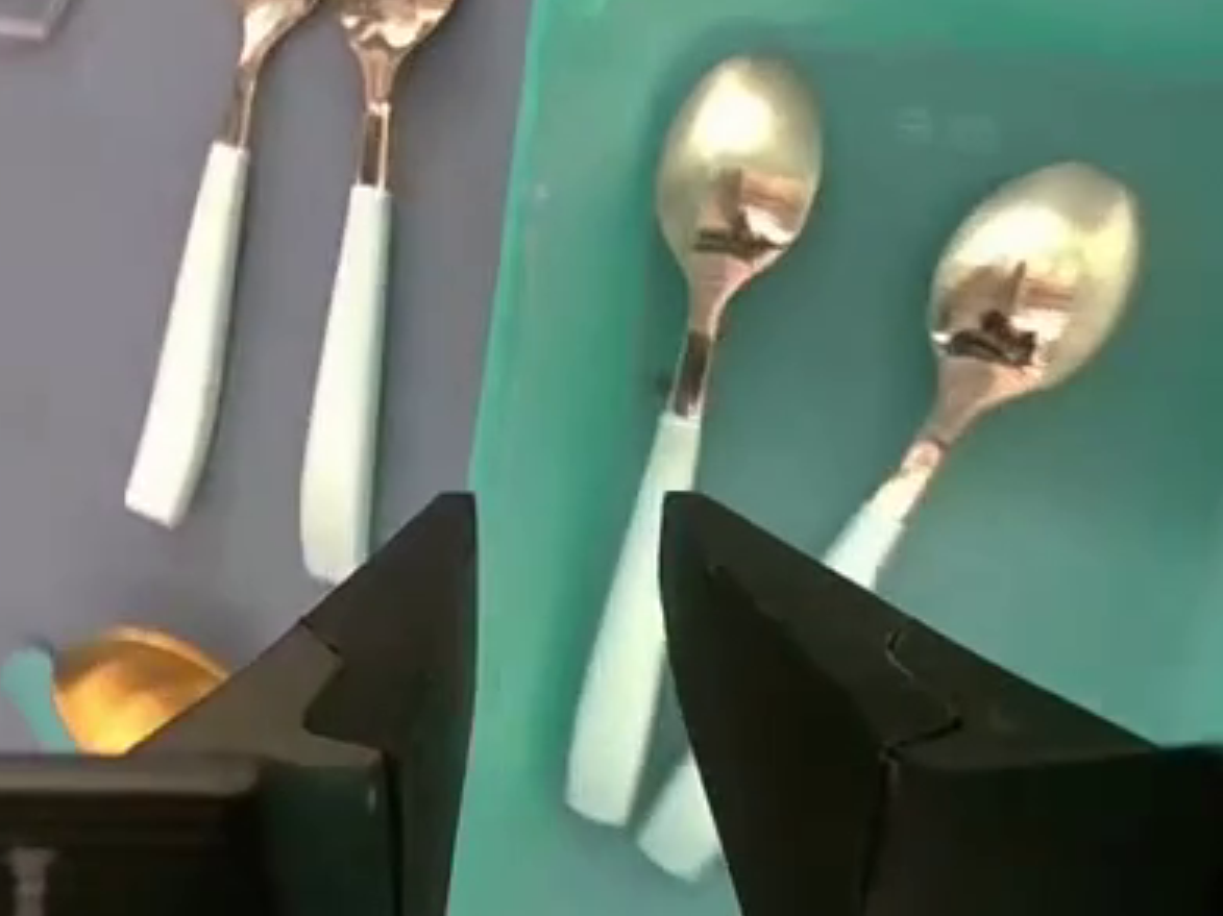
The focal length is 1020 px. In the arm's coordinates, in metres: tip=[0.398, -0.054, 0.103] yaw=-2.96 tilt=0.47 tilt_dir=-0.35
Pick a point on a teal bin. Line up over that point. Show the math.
Teal bin: at (1199, 545)
Spot straight below the gripper: (748, 406)
Error right in the picture: about 0.078 m
Error up in the picture: about -0.020 m
Picture right, in the arm's axes = (cos(yaw), sin(yaw)) = (cos(-2.96), sin(-2.96)) = (-0.984, -0.181)
Picture up, in the arm's axes = (-sin(yaw), cos(yaw)) = (0.181, -0.984)
Move = error right * picture right + error up * picture up = 0.078 * (-0.984, -0.181) + (-0.020) * (0.181, -0.984) = (-0.080, 0.006) m
Goal = tip + move = (0.398, -0.054) + (-0.080, 0.006) = (0.318, -0.048) m
Length of the move = sqrt((-0.080)^2 + 0.006^2) = 0.080 m
Lined up to begin with (within 0.02 m)? 0.080 >= 0.02, so no
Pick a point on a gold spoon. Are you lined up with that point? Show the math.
Gold spoon: at (1040, 267)
Spot straight below the gripper: (748, 406)
Error right in the picture: about 0.049 m
Error up in the picture: about 0.028 m
Picture right, in the arm's axes = (cos(yaw), sin(yaw)) = (cos(-2.96), sin(-2.96)) = (-0.984, -0.181)
Picture up, in the arm's axes = (-sin(yaw), cos(yaw)) = (0.181, -0.984)
Move = error right * picture right + error up * picture up = 0.049 * (-0.984, -0.181) + 0.028 * (0.181, -0.984) = (-0.043, -0.036) m
Goal = tip + move = (0.398, -0.054) + (-0.043, -0.036) = (0.355, -0.090) m
Length of the move = sqrt((-0.043)^2 + (-0.036)^2) = 0.056 m
Lined up (within 0.02 m)? 0.056 >= 0.02, so no
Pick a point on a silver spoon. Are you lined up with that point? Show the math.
Silver spoon: at (739, 157)
Spot straight below the gripper: (748, 406)
Error right in the picture: about -0.002 m
Error up in the picture: about 0.047 m
Picture right, in the arm's axes = (cos(yaw), sin(yaw)) = (cos(-2.96), sin(-2.96)) = (-0.984, -0.181)
Picture up, in the arm's axes = (-sin(yaw), cos(yaw)) = (0.181, -0.984)
Move = error right * picture right + error up * picture up = -0.002 * (-0.984, -0.181) + 0.047 * (0.181, -0.984) = (0.010, -0.046) m
Goal = tip + move = (0.398, -0.054) + (0.010, -0.046) = (0.408, -0.100) m
Length of the move = sqrt(0.010^2 + (-0.046)^2) = 0.047 m
Lined up (within 0.02 m)? 0.047 >= 0.02, so no
